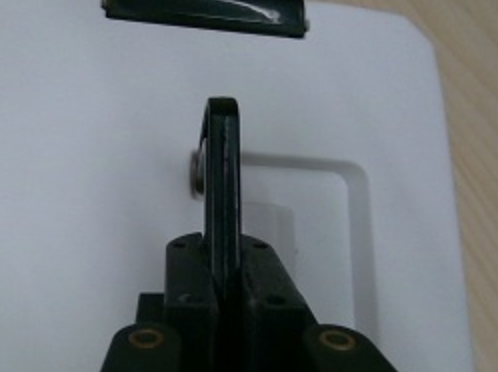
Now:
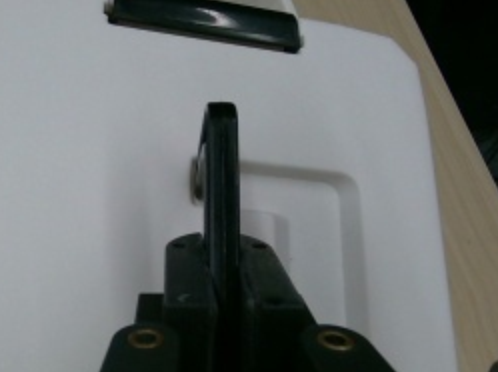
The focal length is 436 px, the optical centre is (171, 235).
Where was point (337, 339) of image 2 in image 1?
on the gripper
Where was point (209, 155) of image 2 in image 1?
moved
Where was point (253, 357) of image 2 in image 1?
on the gripper
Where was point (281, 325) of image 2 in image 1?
on the gripper
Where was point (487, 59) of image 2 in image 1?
out of view
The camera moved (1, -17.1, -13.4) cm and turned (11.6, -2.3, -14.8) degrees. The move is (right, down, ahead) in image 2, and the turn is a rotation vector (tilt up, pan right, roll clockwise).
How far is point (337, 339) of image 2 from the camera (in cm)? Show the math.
In image 1: it moves with the camera, so can't triangulate
Depth by eye ≈ 7.0 cm
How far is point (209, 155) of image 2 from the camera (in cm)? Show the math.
In image 1: it moved, so can't triangulate
Depth by eye ≈ 9.1 cm
